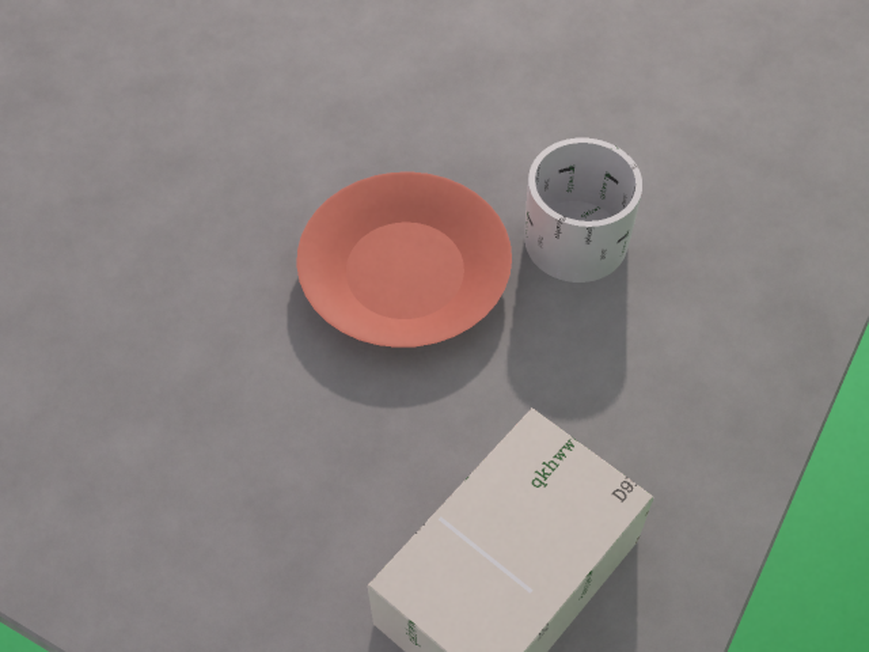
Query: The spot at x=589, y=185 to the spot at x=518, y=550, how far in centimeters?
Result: 30.2 cm.
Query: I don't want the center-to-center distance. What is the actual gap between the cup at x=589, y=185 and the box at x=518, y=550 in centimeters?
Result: 13.8 cm.
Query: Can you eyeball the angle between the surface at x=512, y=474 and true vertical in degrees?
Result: 90°.
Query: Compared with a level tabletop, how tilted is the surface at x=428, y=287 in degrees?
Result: 0°.
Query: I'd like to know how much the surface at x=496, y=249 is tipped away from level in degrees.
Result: 30°.
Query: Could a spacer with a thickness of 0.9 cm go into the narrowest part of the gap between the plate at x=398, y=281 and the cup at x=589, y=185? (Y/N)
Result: Y.
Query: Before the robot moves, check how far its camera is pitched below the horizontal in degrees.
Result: 58°.
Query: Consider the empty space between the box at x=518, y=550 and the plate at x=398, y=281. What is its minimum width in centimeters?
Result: 8.9 cm.
